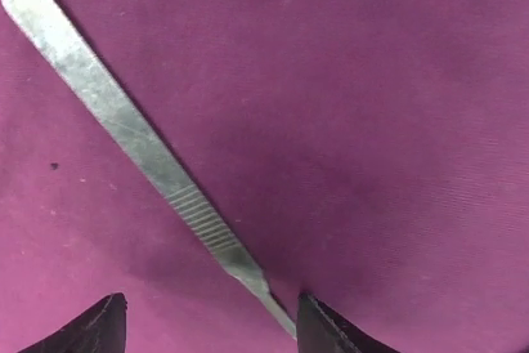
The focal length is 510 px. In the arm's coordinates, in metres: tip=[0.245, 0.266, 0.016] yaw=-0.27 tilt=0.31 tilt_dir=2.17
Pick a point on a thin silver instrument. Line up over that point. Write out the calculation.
Thin silver instrument: at (28, 4)
Going straight down, the gripper lands at: (216, 288)
Gap right in the image: about -0.041 m
Gap up in the image: about 0.080 m
Image right, in the arm's axes = (cos(yaw), sin(yaw)) = (cos(-0.27), sin(-0.27)) = (0.964, -0.267)
Image up, in the arm's axes = (-sin(yaw), cos(yaw)) = (0.267, 0.964)
Move = gap right * image right + gap up * image up = -0.041 * (0.964, -0.267) + 0.080 * (0.267, 0.964) = (-0.018, 0.088) m
Goal = tip + move = (0.245, 0.266) + (-0.018, 0.088) = (0.227, 0.354) m
Length of the move = sqrt((-0.018)^2 + 0.088^2) = 0.090 m
Lined up to begin with (within 0.02 m)? 0.090 >= 0.02, so no
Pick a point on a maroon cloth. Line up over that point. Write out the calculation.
Maroon cloth: at (389, 101)
Going straight down, the gripper lands at: (216, 288)
Gap right in the image: about 0.038 m
Gap up in the image: about 0.065 m
Image right, in the arm's axes = (cos(yaw), sin(yaw)) = (cos(-0.27), sin(-0.27)) = (0.964, -0.267)
Image up, in the arm's axes = (-sin(yaw), cos(yaw)) = (0.267, 0.964)
Move = gap right * image right + gap up * image up = 0.038 * (0.964, -0.267) + 0.065 * (0.267, 0.964) = (0.054, 0.053) m
Goal = tip + move = (0.245, 0.266) + (0.054, 0.053) = (0.299, 0.319) m
Length of the move = sqrt(0.054^2 + 0.053^2) = 0.076 m
Lined up to begin with (within 0.02 m)? 0.076 >= 0.02, so no
